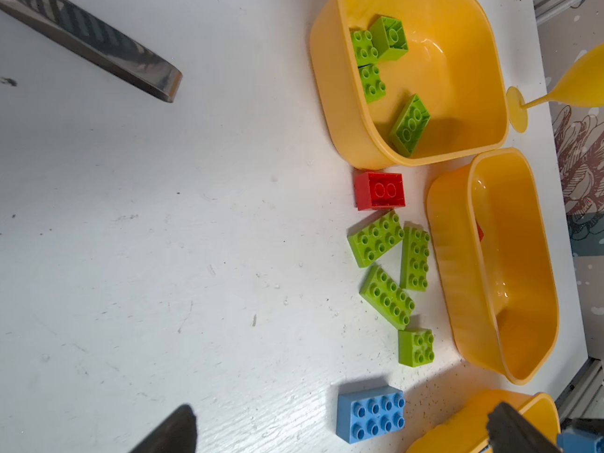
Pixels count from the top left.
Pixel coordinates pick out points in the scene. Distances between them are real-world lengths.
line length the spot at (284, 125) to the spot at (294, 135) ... 11 mm.
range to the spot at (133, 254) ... 214 mm.
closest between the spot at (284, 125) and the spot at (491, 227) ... The spot at (284, 125).
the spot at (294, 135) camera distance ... 282 mm.
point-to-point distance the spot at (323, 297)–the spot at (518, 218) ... 307 mm.
